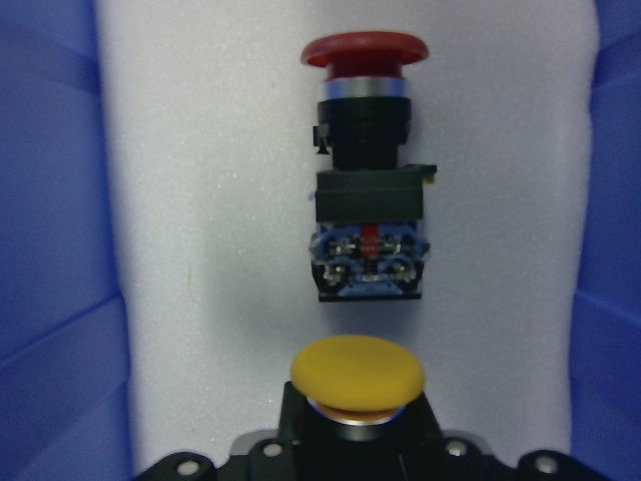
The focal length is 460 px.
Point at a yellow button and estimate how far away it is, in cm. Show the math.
Pixel: (351, 373)
Opposite edges: (292, 368), (423, 378)
Span in the image = √((423 − 292)² + (378 − 368)²) = 131 px
True span ≈ 3.7 cm
Depth = focal length × true span ÷ span in the image = 460 × 3.7 ÷ 131 = 13.0 cm
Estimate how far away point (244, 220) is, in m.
0.170
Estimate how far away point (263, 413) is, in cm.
17.9
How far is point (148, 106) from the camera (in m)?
0.165
